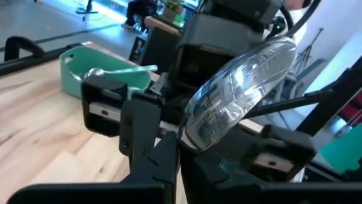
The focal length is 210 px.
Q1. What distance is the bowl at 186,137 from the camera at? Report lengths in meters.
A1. Roughly 0.082 meters from the viewpoint.

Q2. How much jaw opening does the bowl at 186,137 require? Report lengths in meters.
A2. The bowl at 186,137: about 0.019 meters.

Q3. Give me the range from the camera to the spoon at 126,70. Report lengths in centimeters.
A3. 54.1 centimeters, roughly.

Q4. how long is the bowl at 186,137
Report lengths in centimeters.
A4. Estimated 6.0 centimeters.

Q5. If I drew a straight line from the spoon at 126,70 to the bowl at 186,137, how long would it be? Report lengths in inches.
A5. Around 18.9 inches, point to point.

